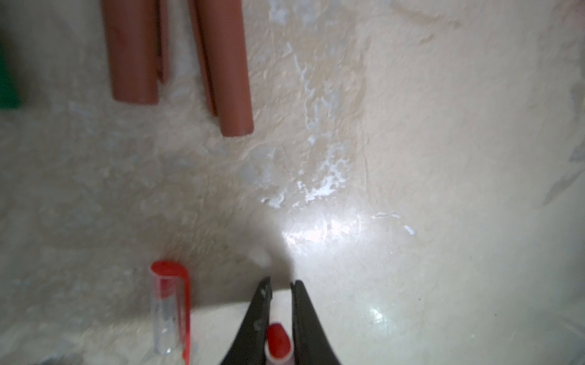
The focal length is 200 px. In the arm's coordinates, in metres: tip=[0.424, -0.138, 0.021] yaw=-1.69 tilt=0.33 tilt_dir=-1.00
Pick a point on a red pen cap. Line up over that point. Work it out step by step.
Red pen cap: pixel (278, 345)
Spot straight below the gripper: (283, 292)
Gap right in the picture ≈ -0.007 m
Gap up in the picture ≈ 0.001 m
Picture right, in the arm's axes = (cos(yaw), sin(yaw)) = (cos(-1.69), sin(-1.69)) = (-0.119, -0.993)
Picture up, in the arm's axes = (-sin(yaw), cos(yaw)) = (0.993, -0.119)
Move = gap right · picture right + gap up · picture up = -0.007 · (-0.119, -0.993) + 0.001 · (0.993, -0.119) = (0.002, 0.007) m
Target = tip + move = (0.424, -0.138) + (0.002, 0.007) = (0.426, -0.131) m
Distance to move = √(0.002² + 0.007²) = 0.007 m
Lined up to begin with (within 0.02 m)? 0.007 < 0.02, so yes
